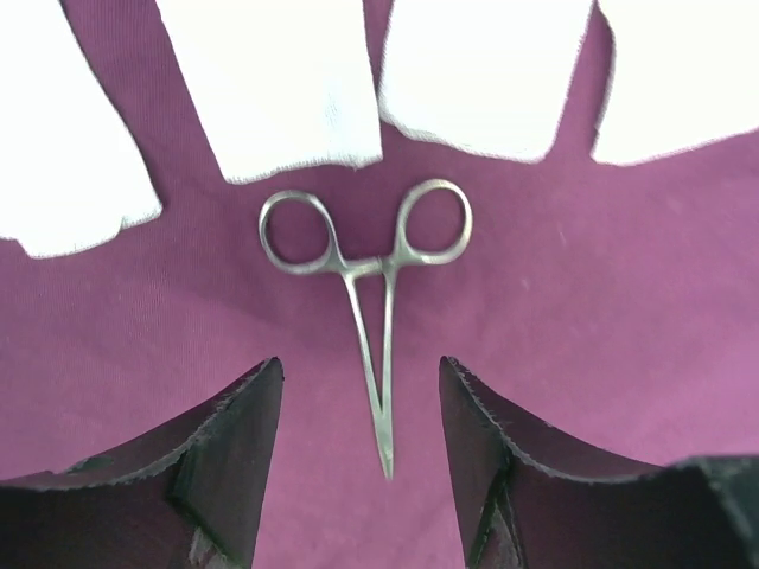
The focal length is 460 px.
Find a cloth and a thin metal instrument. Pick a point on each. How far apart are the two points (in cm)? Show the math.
Cloth: pixel (280, 85), depth ~ 12.1 cm
Thin metal instrument: pixel (404, 255), depth ~ 15.4 cm
Gap in the image plane ~ 5.5 cm
Depth gap = 15.4 - 12.1 = 3.3 cm
Straight-line distance = sqrt(gap in the image plane**2 + depth gap**2) = sqrt(5.5**2 + 3.3**2) = 6.4 cm
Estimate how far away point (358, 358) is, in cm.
17.6
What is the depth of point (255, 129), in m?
0.127
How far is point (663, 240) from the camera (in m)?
0.160
